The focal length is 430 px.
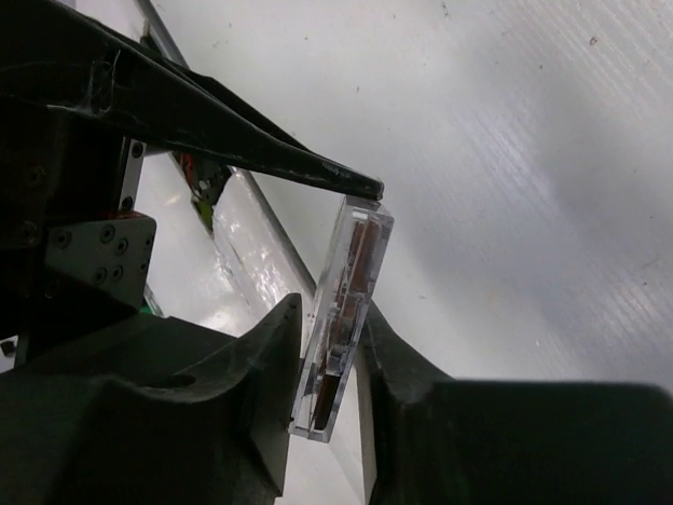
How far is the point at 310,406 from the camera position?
11.8cm

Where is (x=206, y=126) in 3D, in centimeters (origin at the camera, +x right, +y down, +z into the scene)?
(-3.3, -3.2, 10.7)

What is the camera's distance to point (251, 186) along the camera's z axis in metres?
0.42

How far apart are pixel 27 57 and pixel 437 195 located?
0.700 ft

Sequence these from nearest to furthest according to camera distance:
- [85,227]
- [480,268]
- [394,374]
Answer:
[394,374] → [85,227] → [480,268]

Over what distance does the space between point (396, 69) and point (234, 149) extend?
173mm

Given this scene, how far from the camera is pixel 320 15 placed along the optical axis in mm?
280

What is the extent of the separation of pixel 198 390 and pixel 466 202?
209 mm

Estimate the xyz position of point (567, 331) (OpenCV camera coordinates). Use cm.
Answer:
(12.5, 4.3, 22.5)

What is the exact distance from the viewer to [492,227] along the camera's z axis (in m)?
0.24

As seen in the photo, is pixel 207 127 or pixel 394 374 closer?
pixel 394 374

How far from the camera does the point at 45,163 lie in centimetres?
11.1

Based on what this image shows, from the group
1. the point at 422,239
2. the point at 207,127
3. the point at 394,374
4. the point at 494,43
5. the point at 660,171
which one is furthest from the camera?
the point at 422,239

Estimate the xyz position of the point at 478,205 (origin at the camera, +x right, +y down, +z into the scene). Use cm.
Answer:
(8.1, -2.7, 24.0)

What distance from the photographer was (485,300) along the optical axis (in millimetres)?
258

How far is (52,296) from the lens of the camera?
128 millimetres

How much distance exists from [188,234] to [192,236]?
1.1 centimetres

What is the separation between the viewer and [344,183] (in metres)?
0.13

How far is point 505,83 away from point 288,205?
22.4cm

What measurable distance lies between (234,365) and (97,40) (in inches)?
2.95

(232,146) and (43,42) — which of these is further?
(232,146)

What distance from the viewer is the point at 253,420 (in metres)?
0.08

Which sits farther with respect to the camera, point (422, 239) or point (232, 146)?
point (422, 239)
